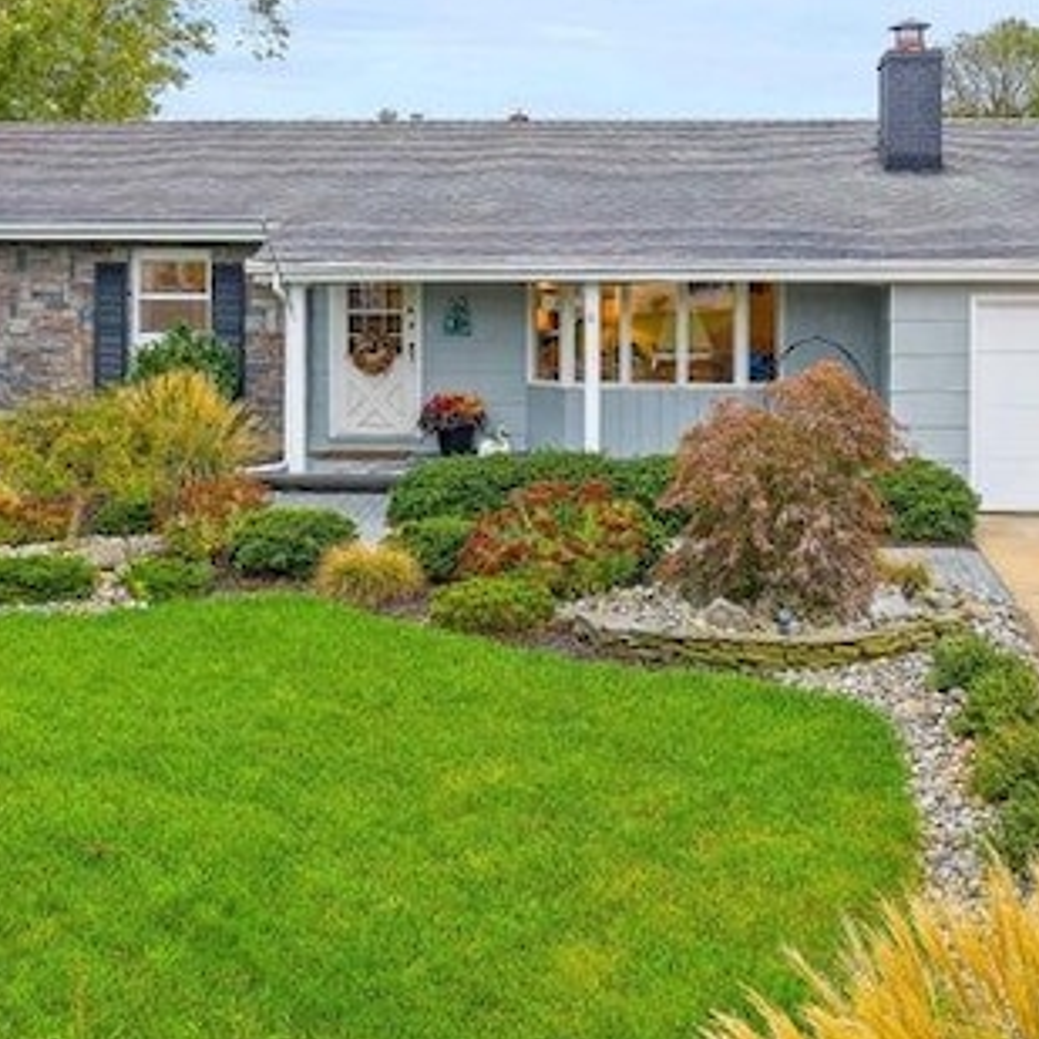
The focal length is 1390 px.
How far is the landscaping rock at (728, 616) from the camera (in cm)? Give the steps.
Opposite edges: (703, 606), (767, 627)
Physical span ≈ 38.7 cm
Span in pixels = √((767 − 703)² + (627 − 606)²) = 67 px
Distance from the camera = focal length × physical span / span in pixels = 1390 × 38.7 / 67 = 802.9 cm
